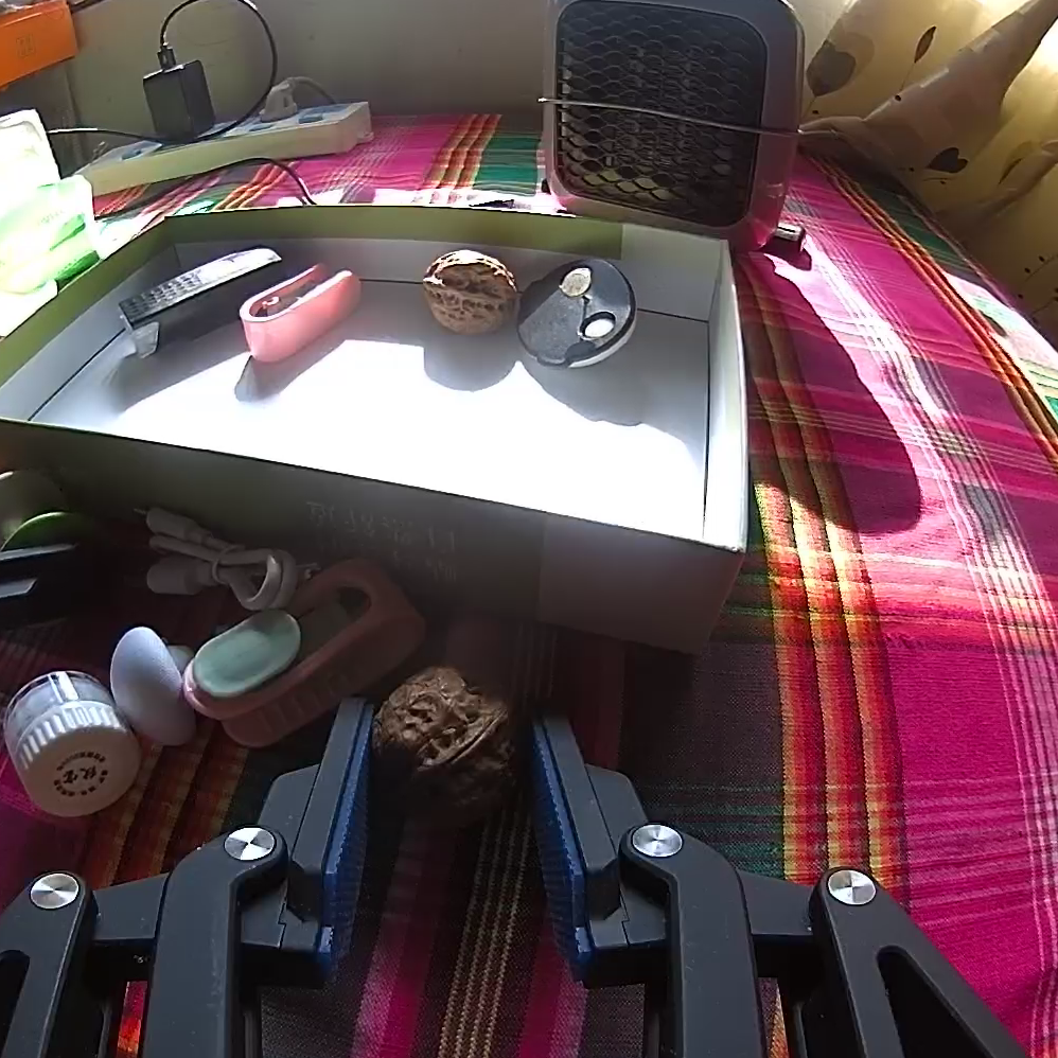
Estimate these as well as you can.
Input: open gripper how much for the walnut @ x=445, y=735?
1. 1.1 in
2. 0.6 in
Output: 1
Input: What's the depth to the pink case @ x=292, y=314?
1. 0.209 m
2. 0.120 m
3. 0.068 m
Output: 1
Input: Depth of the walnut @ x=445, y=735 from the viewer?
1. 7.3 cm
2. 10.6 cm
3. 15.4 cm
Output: 2
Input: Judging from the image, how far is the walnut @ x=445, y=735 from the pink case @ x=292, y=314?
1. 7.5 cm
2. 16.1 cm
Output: 2
